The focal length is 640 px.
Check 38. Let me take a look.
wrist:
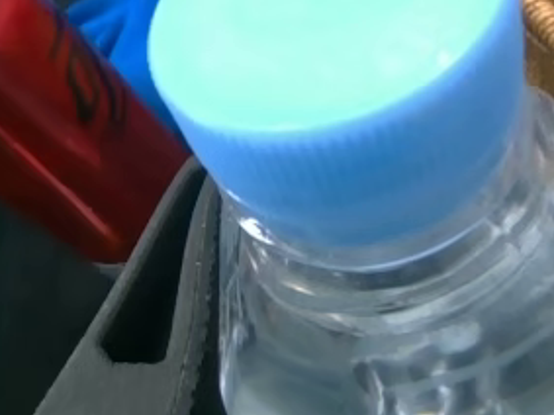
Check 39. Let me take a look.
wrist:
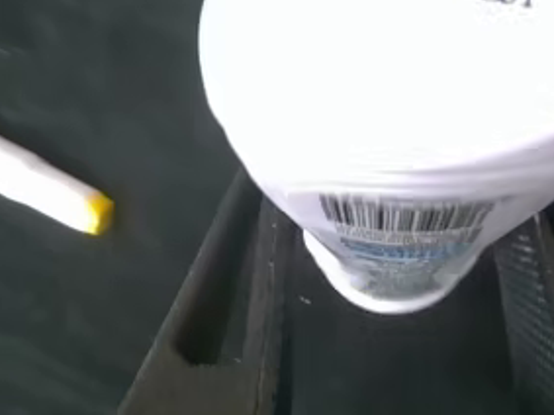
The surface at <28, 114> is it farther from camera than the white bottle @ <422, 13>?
yes
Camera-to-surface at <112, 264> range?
approx. 25.0 cm
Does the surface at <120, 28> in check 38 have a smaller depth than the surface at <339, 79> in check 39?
no
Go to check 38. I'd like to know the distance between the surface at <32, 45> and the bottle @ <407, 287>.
approx. 13.2 cm
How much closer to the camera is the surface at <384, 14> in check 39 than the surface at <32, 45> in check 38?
10.5 cm
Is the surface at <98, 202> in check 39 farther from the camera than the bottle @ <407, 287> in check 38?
yes
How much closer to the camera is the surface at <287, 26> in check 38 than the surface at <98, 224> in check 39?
15.8 cm
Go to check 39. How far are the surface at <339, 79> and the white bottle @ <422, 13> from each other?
approx. 1.1 cm
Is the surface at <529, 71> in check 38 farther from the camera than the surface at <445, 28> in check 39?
yes
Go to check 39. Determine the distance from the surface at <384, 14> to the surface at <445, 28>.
approx. 0.7 cm
